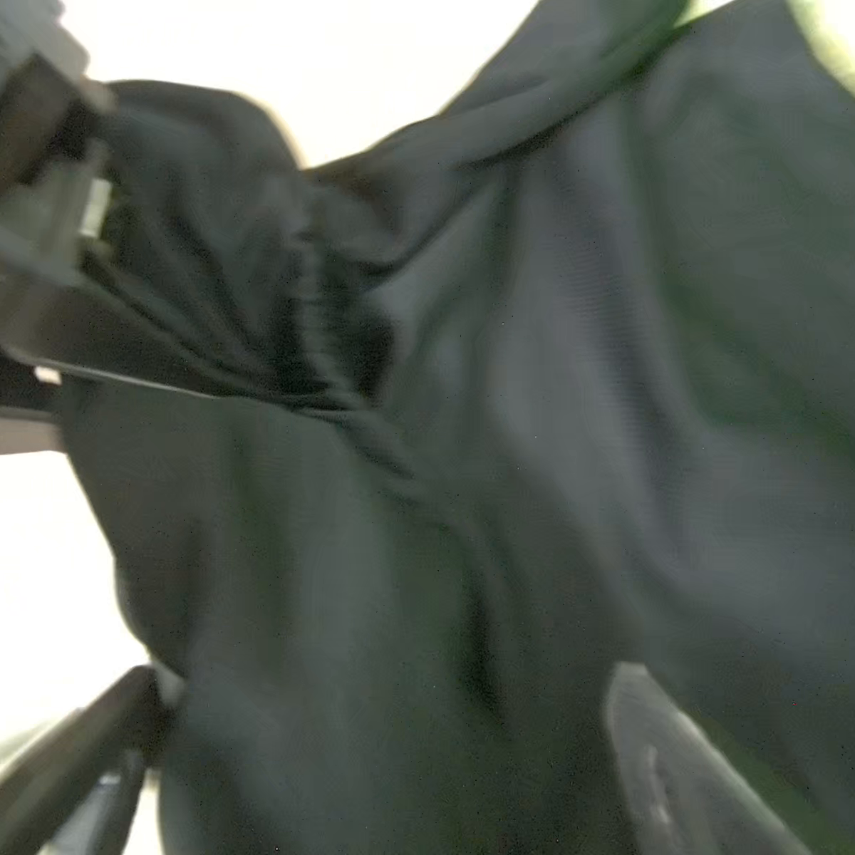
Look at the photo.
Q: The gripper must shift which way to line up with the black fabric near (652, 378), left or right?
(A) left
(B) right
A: B
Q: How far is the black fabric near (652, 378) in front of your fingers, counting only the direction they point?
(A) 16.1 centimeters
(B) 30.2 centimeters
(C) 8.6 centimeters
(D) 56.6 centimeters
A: C
